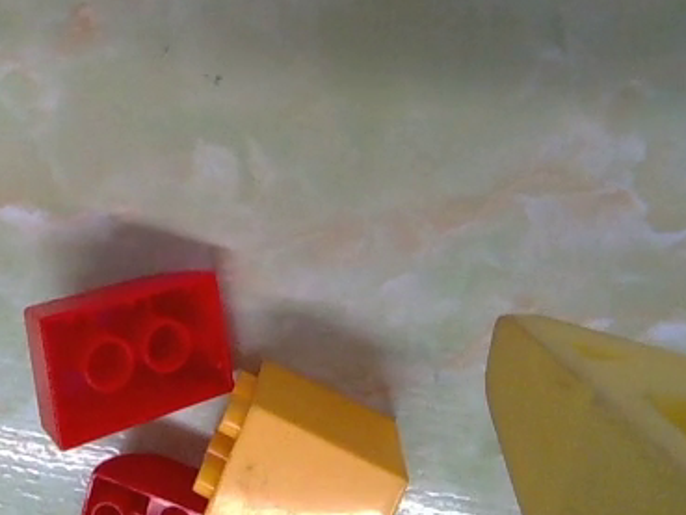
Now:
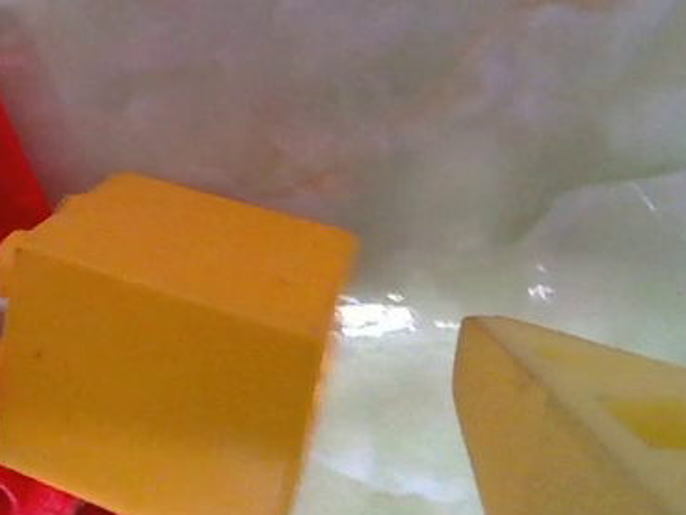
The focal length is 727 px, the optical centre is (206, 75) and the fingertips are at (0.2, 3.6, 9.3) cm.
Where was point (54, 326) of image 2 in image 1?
[260, 452]
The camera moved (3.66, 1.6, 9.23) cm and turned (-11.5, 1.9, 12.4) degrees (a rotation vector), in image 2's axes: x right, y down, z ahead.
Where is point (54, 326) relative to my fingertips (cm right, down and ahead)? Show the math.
Same point in image 1: (260, 452)
Lens distortion: small
Corrected for the turn = (260, 452) rotated by (11.5, -1.9, -12.4) degrees = (291, 267)
Disparity in x = 291 - 54 = 237 px
Pixels from centre = 291 - 206 = 85 px
Depth = (focal length × move right - pixels from centre × move ahead) / disparity = (727 × 3.66 - 85 × 9.23) / 237 = (2660.82 - 784.55) / 237 = 1876.27 / 237 = 7.9 cm
Right of the camera = (x - centre x) × depth / focal length = (54 - 206) × 7.9 / 727 = -1.7 cm
Down from the camera = (y - centre y) × depth / focal length = (326 - 75) × 7.9 / 727 = 2.7 cm
Offset = (right, down, depth) - fingertips = (-1.7, 2.7, 7.9) - (0.2, 3.6, 9.3) = (-1.9, -0.9, -1.4) cm
If I closed now, would that point be between the fingertips? maybe
